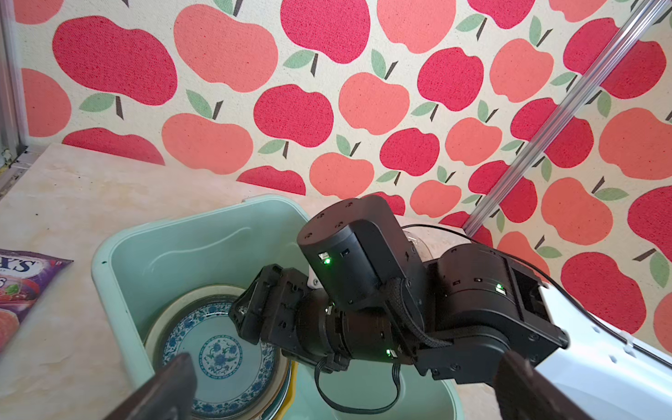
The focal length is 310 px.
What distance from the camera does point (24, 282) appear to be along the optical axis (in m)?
0.413

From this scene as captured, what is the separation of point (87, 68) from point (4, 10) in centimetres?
11.4

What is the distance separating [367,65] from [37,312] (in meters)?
0.676

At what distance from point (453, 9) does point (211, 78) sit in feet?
1.747

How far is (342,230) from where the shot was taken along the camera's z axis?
19.9 centimetres

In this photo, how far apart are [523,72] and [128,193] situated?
0.953 meters

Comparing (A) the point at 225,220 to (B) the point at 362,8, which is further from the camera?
(B) the point at 362,8

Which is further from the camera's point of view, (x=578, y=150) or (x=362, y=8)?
(x=578, y=150)

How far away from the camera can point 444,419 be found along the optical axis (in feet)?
1.114

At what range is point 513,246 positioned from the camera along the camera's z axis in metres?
0.944

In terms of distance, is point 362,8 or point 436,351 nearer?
point 436,351

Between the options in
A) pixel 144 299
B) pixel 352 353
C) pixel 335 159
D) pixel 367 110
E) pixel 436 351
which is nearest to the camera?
pixel 436 351

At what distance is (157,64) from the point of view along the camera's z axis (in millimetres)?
579

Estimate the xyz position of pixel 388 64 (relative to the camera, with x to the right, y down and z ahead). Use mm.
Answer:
(121, -313, 682)

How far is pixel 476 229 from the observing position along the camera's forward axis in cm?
107.6

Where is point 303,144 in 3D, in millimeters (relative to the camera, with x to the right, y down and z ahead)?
(-78, -153, 757)

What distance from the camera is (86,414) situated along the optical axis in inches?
14.66

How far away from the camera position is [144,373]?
25.1cm

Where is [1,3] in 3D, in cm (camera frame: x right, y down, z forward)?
(-50.9, -29.5, 46.9)

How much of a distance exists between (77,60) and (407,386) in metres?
0.726

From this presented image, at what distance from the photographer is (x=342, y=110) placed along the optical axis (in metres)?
0.726

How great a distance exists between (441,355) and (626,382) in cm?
11.3

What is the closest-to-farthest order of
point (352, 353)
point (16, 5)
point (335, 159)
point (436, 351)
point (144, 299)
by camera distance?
point (436, 351) < point (352, 353) < point (144, 299) < point (16, 5) < point (335, 159)
